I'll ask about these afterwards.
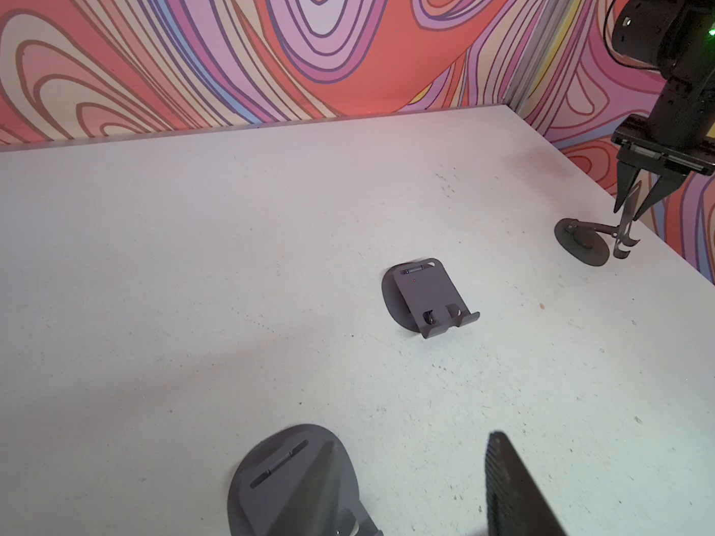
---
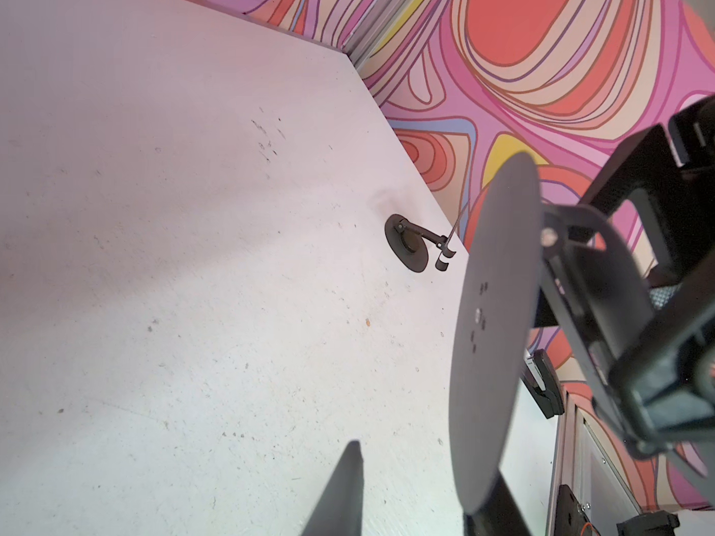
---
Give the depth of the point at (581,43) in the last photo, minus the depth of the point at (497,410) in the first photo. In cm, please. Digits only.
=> 17.0
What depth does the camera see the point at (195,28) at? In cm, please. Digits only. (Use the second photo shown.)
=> 38.6
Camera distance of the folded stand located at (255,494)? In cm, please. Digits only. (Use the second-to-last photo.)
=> 22.6
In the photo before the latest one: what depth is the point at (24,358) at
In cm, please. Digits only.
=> 27.7
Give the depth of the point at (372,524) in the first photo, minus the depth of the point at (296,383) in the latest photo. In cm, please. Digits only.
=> -5.1
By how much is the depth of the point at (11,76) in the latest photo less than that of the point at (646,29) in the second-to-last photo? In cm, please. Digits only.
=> 4.5
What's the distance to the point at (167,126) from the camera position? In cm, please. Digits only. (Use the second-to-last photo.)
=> 48.2
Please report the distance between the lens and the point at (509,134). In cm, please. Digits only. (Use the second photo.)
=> 55.5
